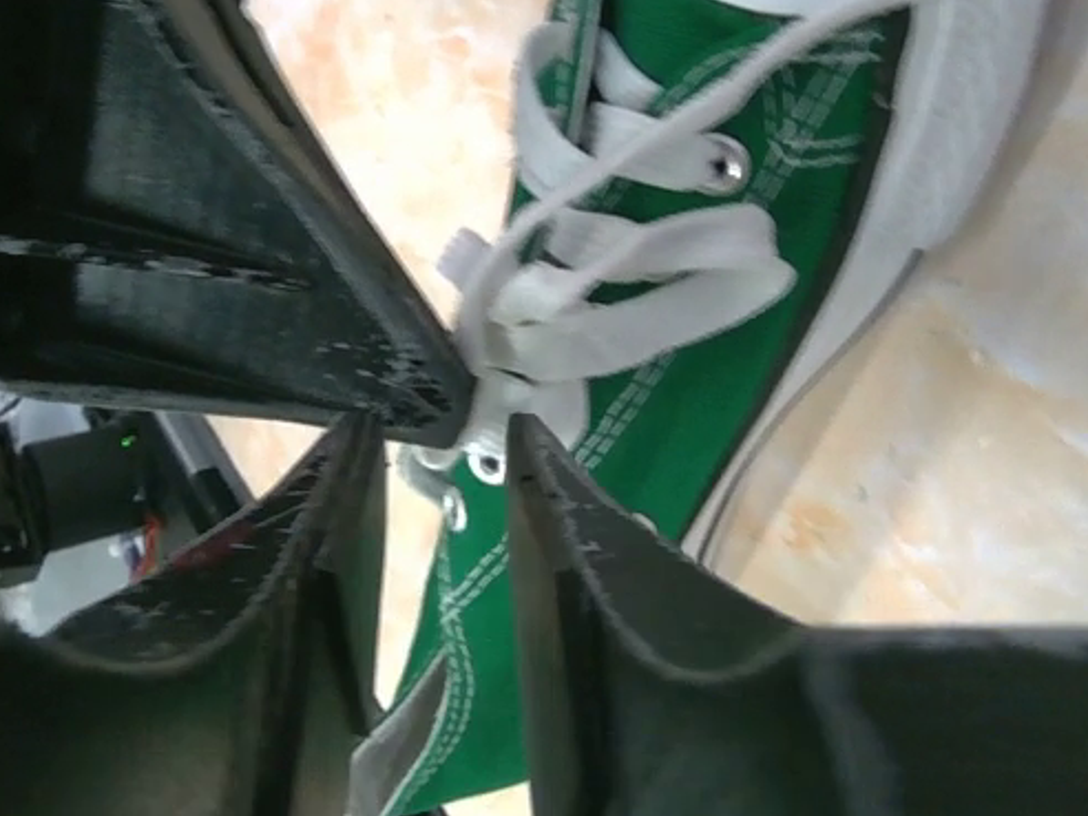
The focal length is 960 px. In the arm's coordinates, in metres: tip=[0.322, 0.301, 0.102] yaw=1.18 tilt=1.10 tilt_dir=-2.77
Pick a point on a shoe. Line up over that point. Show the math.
Shoe: pixel (772, 69)
Going straight down, the gripper lands at: (599, 395)
Error right in the picture ≈ 0.028 m
Error up in the picture ≈ 0.056 m
Picture right, in the arm's axes = (cos(yaw), sin(yaw)) = (cos(1.18), sin(1.18)) = (0.381, 0.925)
Picture up, in the arm's axes = (-sin(yaw), cos(yaw)) = (-0.925, 0.381)
Move = error right × picture right + error up × picture up = 0.028 × (0.381, 0.925) + 0.056 × (-0.925, 0.381) = (-0.041, 0.047) m
Target = tip + move = (0.322, 0.301) + (-0.041, 0.047) = (0.281, 0.348) m
Length of the move = √((-0.041)² + 0.047²) = 0.062 m
Lined up to begin with (within 0.02 m)? 0.062 ≥ 0.02, so no
